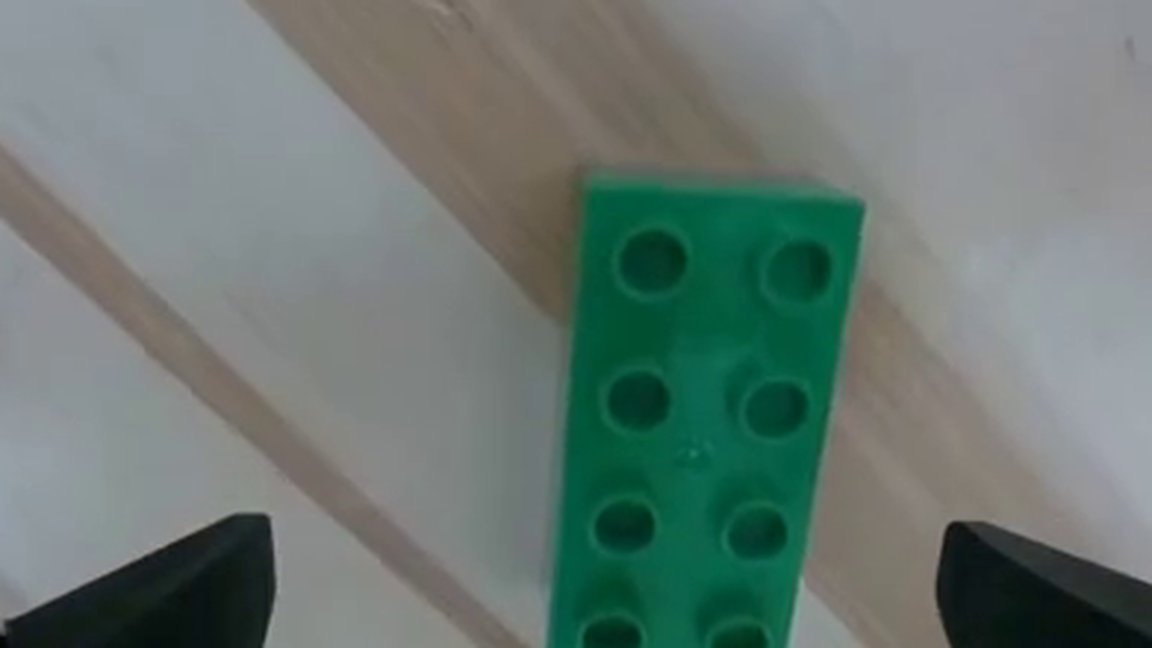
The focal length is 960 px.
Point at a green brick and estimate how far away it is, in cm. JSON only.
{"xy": [702, 425], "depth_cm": 11.3}
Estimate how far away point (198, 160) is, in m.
0.123
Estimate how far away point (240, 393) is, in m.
0.134
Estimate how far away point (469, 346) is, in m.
0.131
